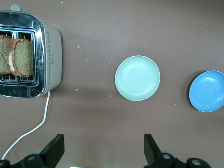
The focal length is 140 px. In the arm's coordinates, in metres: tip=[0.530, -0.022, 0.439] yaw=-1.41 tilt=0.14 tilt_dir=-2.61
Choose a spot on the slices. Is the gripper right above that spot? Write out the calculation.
Slices: pixel (16, 57)
Going straight down, the gripper lands at: (105, 78)
Offset right in the picture ≈ -0.229 m
Offset up in the picture ≈ 0.098 m
Picture right, in the arm's axes = (cos(yaw), sin(yaw)) = (cos(-1.41), sin(-1.41)) = (0.160, -0.987)
Picture up, in the arm's axes = (-sin(yaw), cos(yaw)) = (0.987, 0.160)
Move = offset right × picture right + offset up × picture up = -0.229 × (0.160, -0.987) + 0.098 × (0.987, 0.160) = (0.060, 0.242) m
New position = tip + move = (0.530, -0.022) + (0.060, 0.242) = (0.590, 0.220) m
Length of the move = √(0.060² + 0.242²) = 0.249 m
Lined up (within 0.02 m)? 0.249 ≥ 0.02, so no
